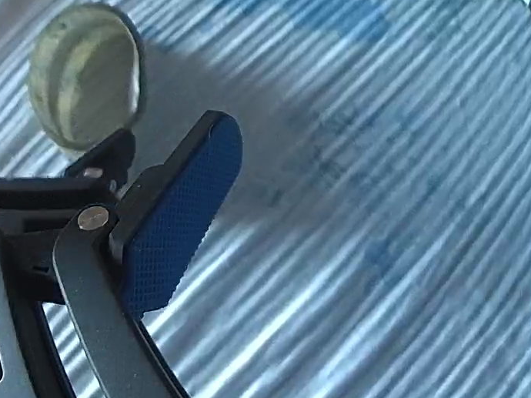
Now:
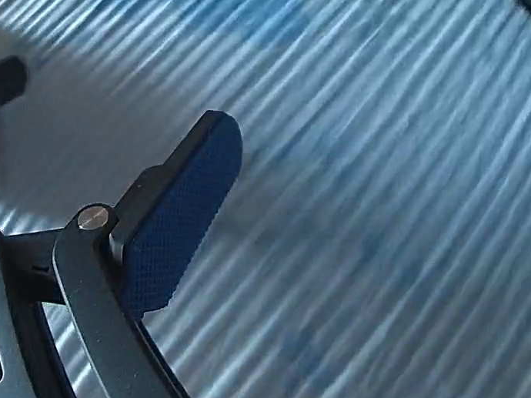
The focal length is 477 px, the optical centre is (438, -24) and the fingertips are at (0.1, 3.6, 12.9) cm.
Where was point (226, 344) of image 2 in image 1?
[322, 255]
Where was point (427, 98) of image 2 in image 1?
[474, 86]
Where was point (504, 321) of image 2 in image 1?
[522, 245]
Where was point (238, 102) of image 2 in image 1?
[339, 81]
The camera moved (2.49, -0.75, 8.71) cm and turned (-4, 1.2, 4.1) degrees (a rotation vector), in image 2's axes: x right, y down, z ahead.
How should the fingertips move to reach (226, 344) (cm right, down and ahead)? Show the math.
Match in image 1: (322, 255)
Lens distortion: too large to triangulate
Depth: about 12.2 cm
Right of the camera: about -7.8 cm
Down from the camera: about 13.5 cm
Offset = (right, down, depth) - fingertips = (-7.8, 13.5, 12.2) - (0.1, 3.6, 12.9) = (-7.9, 9.9, -0.7) cm
If I closed now, would that point be between the fingertips? no
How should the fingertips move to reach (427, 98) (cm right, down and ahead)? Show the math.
Match in image 1: (474, 86)
Lens distortion: small
Corrected for the turn = (474, 86) rotated by (4, -1.2, -4.1) degrees = (470, 49)
Shift in y = 49 - 98 = -49 px
Pixels from centre = 49 - (-24) = 73 px
Depth = (focal length * move down - pixels from centre * move ahead) / shift = (477 * (-0.75) - 73 * 8.71) / (-49) = (-357.75 - 635.83) / (-49) = -993.58 / (-49) = 20.3 cm
Right of the camera = (x - centre x) * depth / focal length = (427 - 438) * 20.3 / 477 = -0.5 cm
Down from the camera = (y - centre y) * depth / focal length = (98 - (-24)) * 20.3 / 477 = 5.2 cm
Offset = (right, down, depth) - fingertips = (-0.5, 5.2, 20.3) - (0.1, 3.6, 12.9) = (-0.6, 1.6, 7.4) cm
If I closed now, would that point be between the fingertips? no
